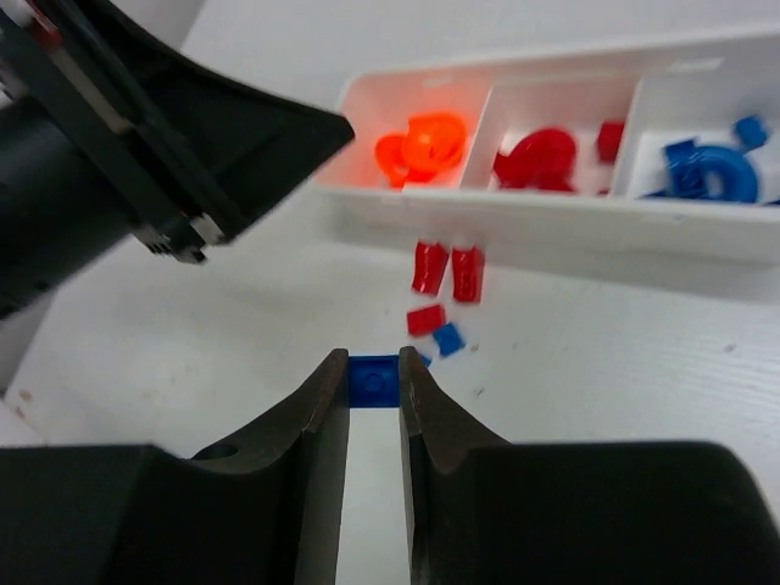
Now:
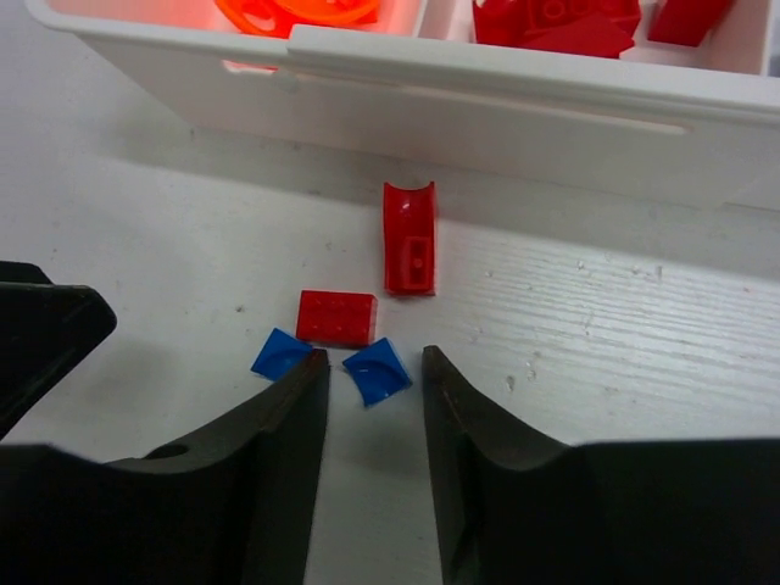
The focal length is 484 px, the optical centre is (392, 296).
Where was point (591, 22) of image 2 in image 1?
[547, 168]
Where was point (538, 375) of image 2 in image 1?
[527, 343]
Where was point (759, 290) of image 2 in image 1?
[652, 298]
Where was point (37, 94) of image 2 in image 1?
[299, 210]
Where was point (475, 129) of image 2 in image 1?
[487, 222]
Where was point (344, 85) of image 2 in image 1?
[427, 207]
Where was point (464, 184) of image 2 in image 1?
[498, 247]
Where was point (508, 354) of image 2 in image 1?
[513, 332]
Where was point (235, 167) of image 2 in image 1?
[388, 242]
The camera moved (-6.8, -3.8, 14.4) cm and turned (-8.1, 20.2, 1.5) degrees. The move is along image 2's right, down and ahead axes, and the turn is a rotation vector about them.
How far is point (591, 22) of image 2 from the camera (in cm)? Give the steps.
Same point in image 1: (547, 168)
Lens distortion: small
With the camera's turn undone = (547, 168) rotated by (8.1, -20.2, -1.5) degrees = (370, 97)
Disparity in x = 370 - 591 = -221 px
Pixels from centre = 370 - 392 = -22 px
Depth = (focal length · move right - pixels from centre · move ahead) / disparity = (484 · (-6.8) - (-22) · 14.4) / (-221) = (-3291.2 - (-316.8)) / (-221) = -2974.4 / (-221) = 13.5 cm
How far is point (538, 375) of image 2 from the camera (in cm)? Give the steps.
Same point in image 1: (527, 343)
Lens distortion: small
With the camera's turn undone = (527, 343) rotated by (8.1, -20.2, -1.5) degrees = (353, 272)
Disparity in x = 353 - 538 = -185 px
Pixels from centre = 353 - 392 = -39 px
Depth = (focal length · move right - pixels from centre · move ahead) / disparity = (484 · (-6.8) - (-39) · 14.4) / (-185) = (-3291.2 - (-561.6)) / (-185) = -2729.6 / (-185) = 14.8 cm
